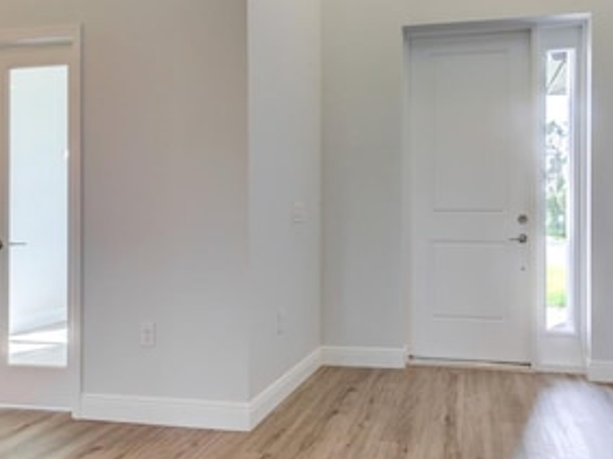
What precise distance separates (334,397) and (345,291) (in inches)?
33.5

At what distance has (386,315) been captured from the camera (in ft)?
12.0

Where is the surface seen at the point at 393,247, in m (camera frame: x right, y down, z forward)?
(0.65, 0.13, 3.63)

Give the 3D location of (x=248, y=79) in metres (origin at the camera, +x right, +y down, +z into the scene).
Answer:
(-0.27, -0.77, 2.65)

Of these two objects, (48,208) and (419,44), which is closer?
(48,208)

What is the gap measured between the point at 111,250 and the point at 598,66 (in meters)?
3.18

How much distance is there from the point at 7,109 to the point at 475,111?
2.94m

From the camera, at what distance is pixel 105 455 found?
100.0 inches

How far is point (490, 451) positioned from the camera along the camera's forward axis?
2.32 meters

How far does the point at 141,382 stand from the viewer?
114 inches

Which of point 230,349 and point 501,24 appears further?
point 501,24

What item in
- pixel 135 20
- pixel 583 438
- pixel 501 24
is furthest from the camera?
pixel 501 24

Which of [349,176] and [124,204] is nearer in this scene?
[124,204]

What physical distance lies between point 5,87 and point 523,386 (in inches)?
140

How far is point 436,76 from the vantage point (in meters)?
3.68

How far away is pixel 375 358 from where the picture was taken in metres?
3.68

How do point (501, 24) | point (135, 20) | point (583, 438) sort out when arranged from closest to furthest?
point (583, 438), point (135, 20), point (501, 24)

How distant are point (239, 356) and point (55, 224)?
1290 mm

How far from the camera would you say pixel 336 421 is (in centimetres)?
278

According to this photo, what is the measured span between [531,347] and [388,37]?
244 centimetres

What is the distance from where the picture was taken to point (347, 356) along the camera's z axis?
3.74 m

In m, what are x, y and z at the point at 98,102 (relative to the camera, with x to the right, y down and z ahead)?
(-1.07, -0.68, 2.91)

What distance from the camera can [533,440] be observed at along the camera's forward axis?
2.40 metres
